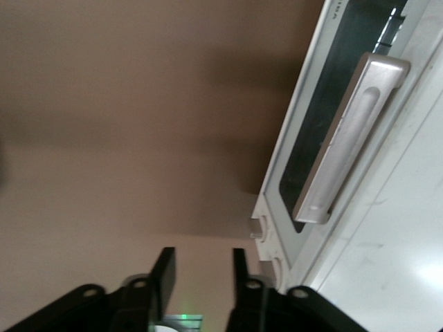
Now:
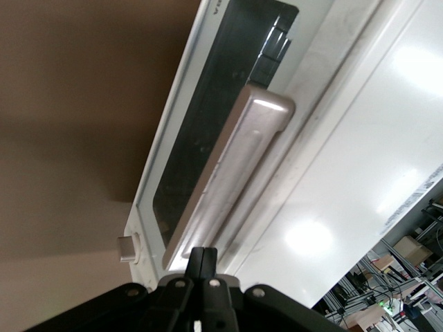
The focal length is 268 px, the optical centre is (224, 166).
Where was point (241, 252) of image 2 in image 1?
[363, 203]
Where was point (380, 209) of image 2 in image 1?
out of view
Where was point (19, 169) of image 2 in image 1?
[181, 160]
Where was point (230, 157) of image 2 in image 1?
[352, 111]
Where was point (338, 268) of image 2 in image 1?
out of view
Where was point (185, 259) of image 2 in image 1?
[314, 209]
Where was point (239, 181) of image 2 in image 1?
[360, 134]
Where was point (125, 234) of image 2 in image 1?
[253, 217]
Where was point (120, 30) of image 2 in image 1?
[255, 48]
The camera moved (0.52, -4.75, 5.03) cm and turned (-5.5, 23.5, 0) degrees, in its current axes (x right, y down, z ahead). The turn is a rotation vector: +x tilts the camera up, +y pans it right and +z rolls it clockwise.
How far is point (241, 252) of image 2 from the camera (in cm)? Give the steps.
In image 1: (363, 203)
Lens distortion: small
Corrected for the turn = (363, 203) rotated by (5.5, -23.5, 0) degrees = (242, 174)
Disparity in y = 174 - 252 = -78 px
Pixels from centre = 174 - 166 = 8 px
Depth = (focal length * move down - pixels from centre * move ahead) / disparity = (268 * (-4.75) - 8 * 5.03) / (-78) = (-1273 - 40.24) / (-78) = -1313.24 / (-78) = 16.8 cm
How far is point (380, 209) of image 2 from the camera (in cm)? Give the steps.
In image 1: out of view, so can't triangulate
Depth ≈ 22.2 cm
